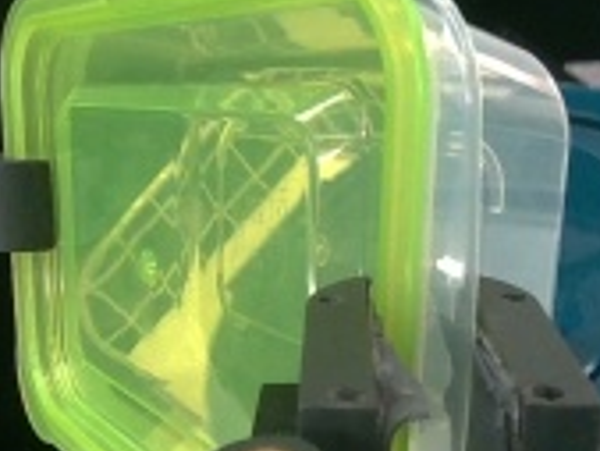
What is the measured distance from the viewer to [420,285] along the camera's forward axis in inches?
3.75

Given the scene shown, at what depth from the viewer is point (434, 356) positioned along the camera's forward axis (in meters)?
0.095

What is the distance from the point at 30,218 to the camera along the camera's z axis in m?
0.217

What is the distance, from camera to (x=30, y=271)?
272 mm

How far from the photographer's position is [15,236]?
215 mm

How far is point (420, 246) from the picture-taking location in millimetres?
95

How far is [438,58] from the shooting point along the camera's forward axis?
9.6 centimetres

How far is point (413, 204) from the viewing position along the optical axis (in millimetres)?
95

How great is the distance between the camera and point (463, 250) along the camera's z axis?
0.097 meters
